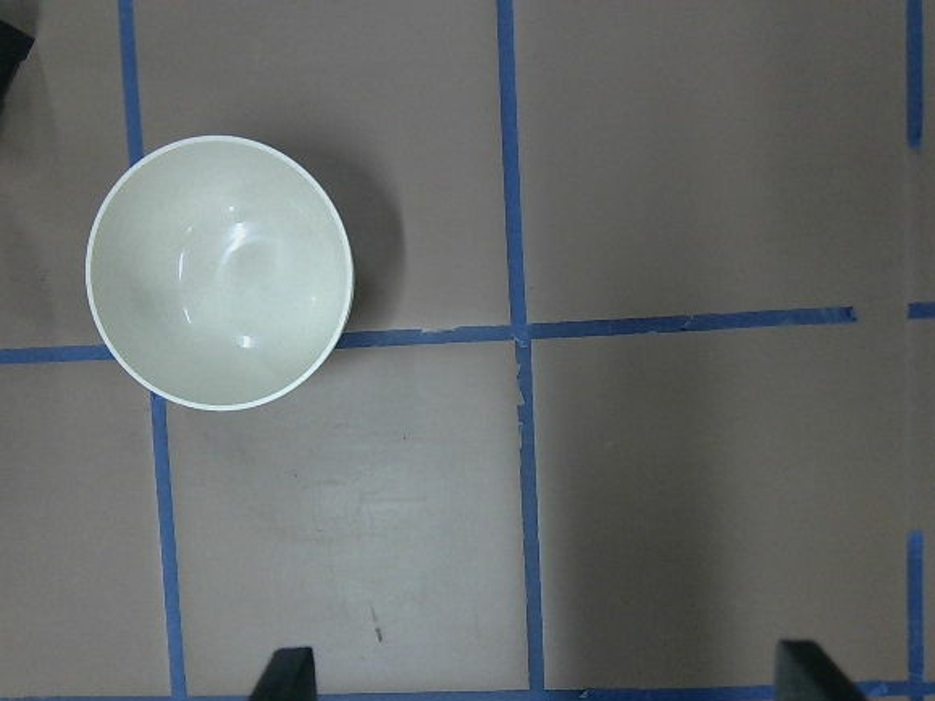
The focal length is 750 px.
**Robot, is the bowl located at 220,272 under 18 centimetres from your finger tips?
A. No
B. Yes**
A. No

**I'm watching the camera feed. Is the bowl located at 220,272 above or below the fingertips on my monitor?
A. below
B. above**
B. above

